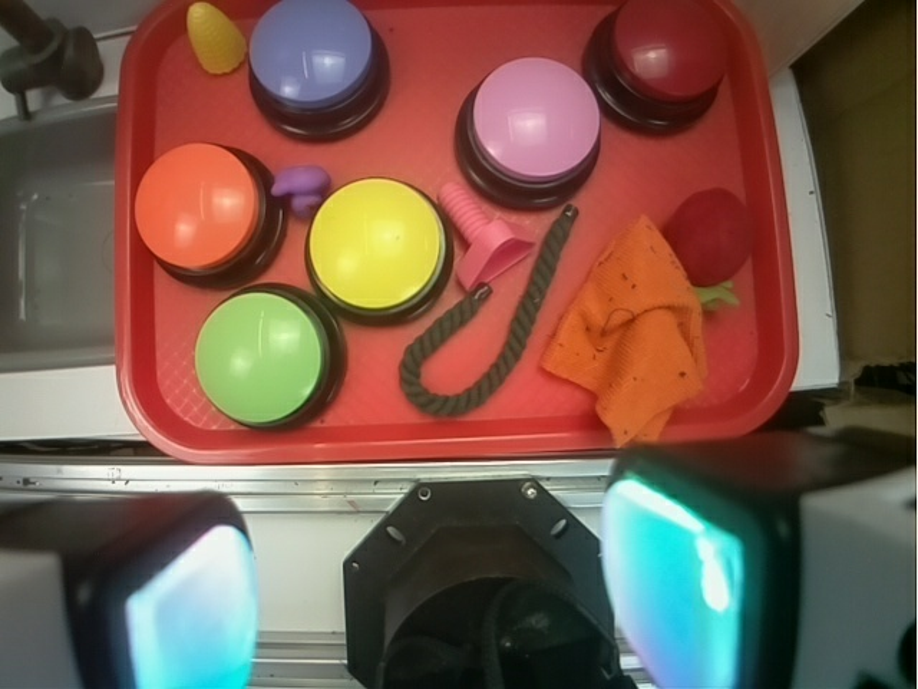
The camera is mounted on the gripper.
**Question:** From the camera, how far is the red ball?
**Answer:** 25.3 cm

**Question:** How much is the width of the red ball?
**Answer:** 4.5 cm

